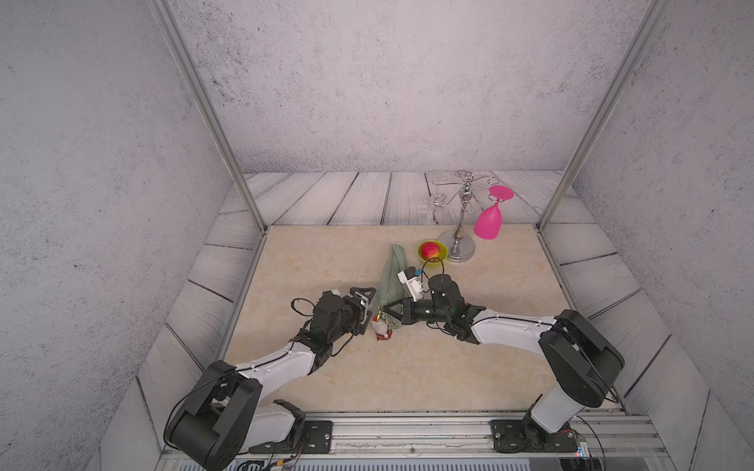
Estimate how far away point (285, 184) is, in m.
1.122
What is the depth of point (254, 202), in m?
1.169
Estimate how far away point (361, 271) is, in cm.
109.4
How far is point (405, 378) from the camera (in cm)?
84.6
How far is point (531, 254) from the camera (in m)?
1.141
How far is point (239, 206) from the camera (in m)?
1.117
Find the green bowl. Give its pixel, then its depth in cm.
(432, 253), 106.6 cm
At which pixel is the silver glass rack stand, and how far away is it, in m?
(458, 246), 1.148 m
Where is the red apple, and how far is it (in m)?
(431, 252), 1.067 m
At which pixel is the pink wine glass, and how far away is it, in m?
(487, 225), 0.992 m
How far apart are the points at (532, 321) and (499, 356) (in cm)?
40.2
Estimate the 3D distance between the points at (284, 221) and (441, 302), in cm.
83.5
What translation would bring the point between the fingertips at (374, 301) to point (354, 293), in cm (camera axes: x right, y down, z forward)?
-4.9, -3.4, -8.0
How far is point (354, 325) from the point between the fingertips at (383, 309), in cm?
10.1
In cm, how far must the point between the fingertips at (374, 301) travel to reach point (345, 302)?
10.8
